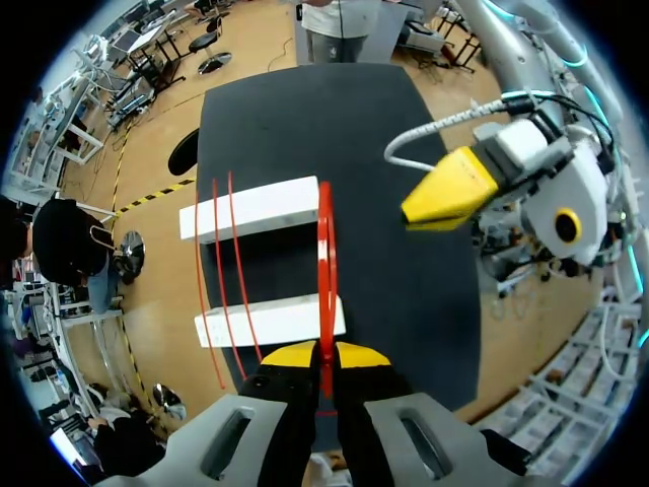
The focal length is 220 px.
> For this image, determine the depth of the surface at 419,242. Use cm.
48.3 centimeters
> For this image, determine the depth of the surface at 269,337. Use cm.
34.1 centimeters
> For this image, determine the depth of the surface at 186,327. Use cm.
117.2 centimeters
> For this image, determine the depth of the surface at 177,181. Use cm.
122.5 centimeters
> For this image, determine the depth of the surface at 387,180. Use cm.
48.9 centimeters
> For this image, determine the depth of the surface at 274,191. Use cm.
35.9 centimeters
